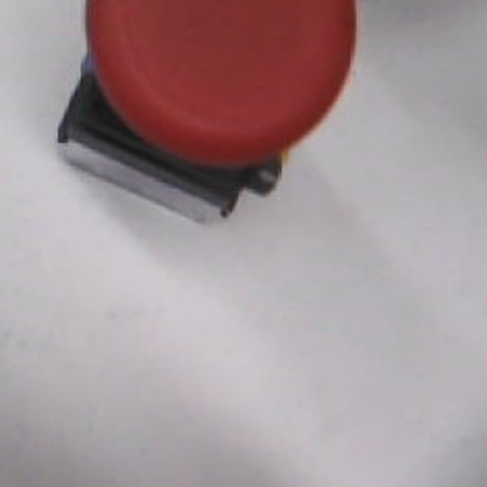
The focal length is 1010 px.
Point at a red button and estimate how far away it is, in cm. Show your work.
Position in the image: (220, 21)
Endpoints: (90, 42), (353, 42)
Span in the image = 353 - 90 = 263 px
Real span ~ 3.7 cm
Distance = focal length * real span / span in the image = 1010 * 3.7 / 263 = 14.2 cm
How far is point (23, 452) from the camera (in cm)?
21.2
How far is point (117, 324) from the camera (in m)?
0.214
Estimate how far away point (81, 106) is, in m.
0.176
